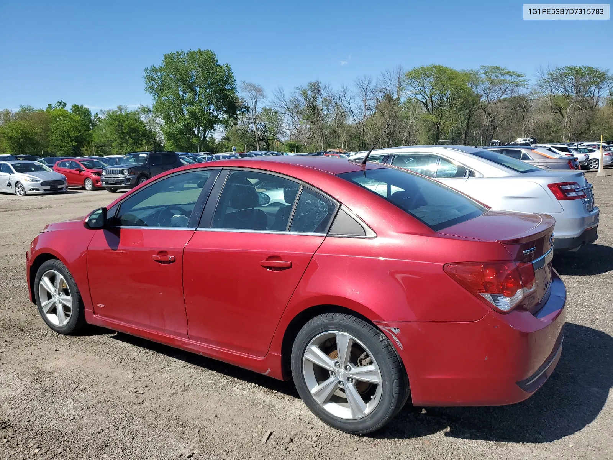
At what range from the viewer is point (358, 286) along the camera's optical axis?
2.56 metres

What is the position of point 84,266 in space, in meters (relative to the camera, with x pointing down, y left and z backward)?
(0.31, 1.91, -3.98)

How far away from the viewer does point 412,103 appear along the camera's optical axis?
67.6 m

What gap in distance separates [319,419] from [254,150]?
65.7 m

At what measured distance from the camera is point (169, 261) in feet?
11.1

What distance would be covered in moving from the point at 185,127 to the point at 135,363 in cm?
7471

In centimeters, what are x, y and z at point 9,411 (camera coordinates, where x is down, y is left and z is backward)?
(121, 198, -309)

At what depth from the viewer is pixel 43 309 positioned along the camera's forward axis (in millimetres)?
4469

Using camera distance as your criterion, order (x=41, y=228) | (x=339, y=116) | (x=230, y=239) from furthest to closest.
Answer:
(x=339, y=116) → (x=41, y=228) → (x=230, y=239)

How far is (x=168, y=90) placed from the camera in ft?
243

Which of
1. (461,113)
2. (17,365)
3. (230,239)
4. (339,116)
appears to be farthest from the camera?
(461,113)

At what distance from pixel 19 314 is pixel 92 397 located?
2.39 metres

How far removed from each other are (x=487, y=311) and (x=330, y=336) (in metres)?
0.89

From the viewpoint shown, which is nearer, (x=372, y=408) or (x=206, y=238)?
(x=372, y=408)

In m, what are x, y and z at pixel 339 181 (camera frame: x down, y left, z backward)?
(-0.31, -0.21, -2.96)

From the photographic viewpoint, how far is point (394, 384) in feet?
8.31

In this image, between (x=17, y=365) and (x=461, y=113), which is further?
(x=461, y=113)

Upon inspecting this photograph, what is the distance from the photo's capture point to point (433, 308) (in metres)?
2.41

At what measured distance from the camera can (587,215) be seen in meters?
5.78

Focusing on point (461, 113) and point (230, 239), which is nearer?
point (230, 239)

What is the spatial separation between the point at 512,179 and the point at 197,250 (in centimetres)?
454

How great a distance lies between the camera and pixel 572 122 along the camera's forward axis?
217 feet

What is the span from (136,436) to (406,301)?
1.81 m
